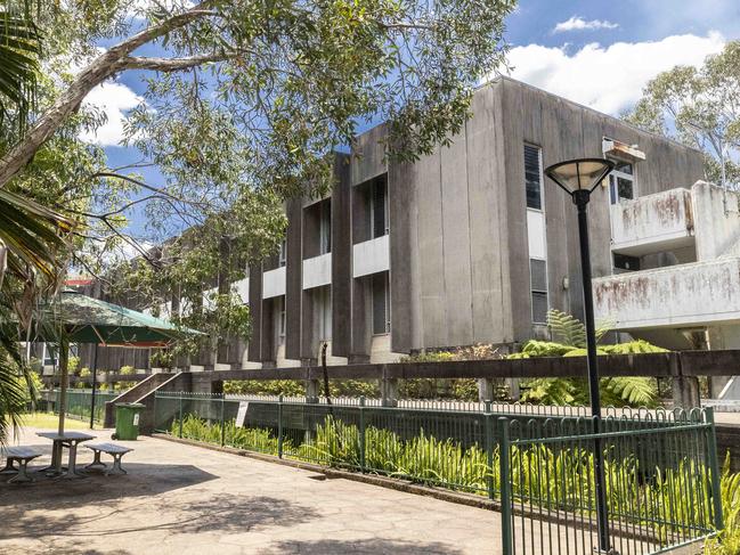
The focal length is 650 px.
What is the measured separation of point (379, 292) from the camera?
23.0 meters

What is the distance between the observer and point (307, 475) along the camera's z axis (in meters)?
11.4

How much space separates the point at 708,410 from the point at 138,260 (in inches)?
390

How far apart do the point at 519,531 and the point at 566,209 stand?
1446 centimetres

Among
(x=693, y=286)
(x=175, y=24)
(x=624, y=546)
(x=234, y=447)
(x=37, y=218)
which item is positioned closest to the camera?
(x=37, y=218)

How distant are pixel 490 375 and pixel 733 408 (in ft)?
20.5

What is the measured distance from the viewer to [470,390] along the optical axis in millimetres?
16625

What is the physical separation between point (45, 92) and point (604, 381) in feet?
39.2

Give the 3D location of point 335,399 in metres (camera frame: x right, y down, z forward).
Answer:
(-0.76, 2.72, 14.55)

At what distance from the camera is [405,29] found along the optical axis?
33.4 ft

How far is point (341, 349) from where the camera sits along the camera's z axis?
2267 cm

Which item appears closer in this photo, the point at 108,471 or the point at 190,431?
the point at 108,471

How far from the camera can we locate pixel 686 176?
25.8 m

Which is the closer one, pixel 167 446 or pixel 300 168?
pixel 300 168

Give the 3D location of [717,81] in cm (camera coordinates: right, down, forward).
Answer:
(1773, -1000, 3322)

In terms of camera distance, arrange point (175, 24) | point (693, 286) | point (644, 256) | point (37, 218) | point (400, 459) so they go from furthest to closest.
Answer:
point (644, 256), point (693, 286), point (400, 459), point (175, 24), point (37, 218)

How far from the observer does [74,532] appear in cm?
722

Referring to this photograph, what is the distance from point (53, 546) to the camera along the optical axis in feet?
21.7

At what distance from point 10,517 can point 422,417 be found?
18.6 ft

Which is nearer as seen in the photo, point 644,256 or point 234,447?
point 234,447

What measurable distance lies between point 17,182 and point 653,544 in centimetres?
944

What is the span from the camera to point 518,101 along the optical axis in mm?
19188

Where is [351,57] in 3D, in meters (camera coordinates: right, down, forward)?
(-0.25, -3.04, 9.00)
